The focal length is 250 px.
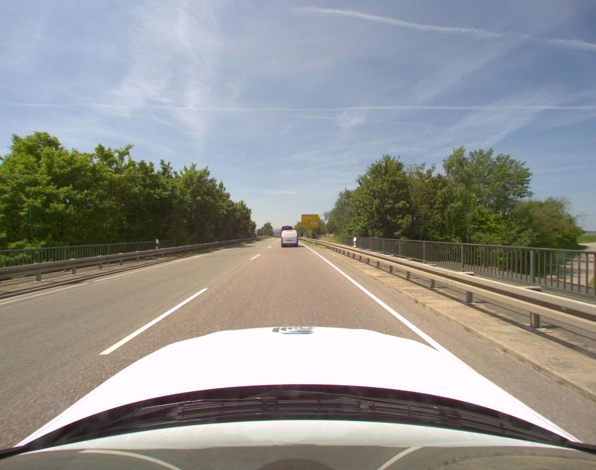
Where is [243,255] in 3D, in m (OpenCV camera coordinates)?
(-4.01, 1.48, 18.32)

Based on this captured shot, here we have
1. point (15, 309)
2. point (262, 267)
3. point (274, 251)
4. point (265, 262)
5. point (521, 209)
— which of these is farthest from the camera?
point (521, 209)

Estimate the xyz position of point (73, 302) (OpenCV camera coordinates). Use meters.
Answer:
(-5.31, 1.57, 5.77)

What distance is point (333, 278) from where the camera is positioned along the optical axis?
8.48 metres

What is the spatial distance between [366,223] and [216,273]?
19.3 m

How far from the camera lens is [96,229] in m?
14.3

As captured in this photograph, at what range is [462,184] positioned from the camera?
23.3 metres

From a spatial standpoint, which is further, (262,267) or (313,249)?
(313,249)

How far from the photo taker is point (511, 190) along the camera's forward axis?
1448 inches

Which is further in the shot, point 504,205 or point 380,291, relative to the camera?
point 504,205

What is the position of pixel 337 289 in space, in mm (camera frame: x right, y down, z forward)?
(1018, 1437, 6746)

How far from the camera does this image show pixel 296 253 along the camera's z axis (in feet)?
63.7

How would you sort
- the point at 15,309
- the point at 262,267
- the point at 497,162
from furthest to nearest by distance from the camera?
1. the point at 497,162
2. the point at 262,267
3. the point at 15,309

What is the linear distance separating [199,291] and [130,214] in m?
15.9

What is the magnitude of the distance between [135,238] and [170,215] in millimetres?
4778

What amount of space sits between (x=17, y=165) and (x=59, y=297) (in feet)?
41.4

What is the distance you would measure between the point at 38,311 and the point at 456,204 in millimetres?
27840

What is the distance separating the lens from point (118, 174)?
1767 centimetres

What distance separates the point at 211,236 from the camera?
3414 centimetres

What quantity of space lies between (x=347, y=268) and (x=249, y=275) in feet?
13.8

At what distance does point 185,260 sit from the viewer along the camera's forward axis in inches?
610

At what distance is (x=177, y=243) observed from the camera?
23634 mm

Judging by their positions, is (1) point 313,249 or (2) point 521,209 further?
(2) point 521,209
